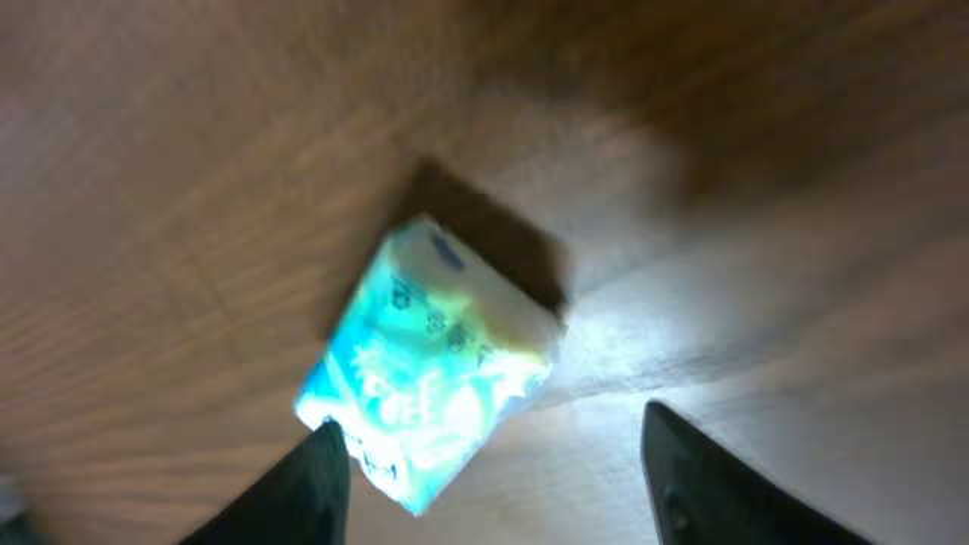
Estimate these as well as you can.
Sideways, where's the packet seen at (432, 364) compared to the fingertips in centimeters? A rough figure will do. left 1 cm
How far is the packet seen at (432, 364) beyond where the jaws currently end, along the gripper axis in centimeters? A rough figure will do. ~3 cm
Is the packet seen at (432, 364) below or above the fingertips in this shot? above
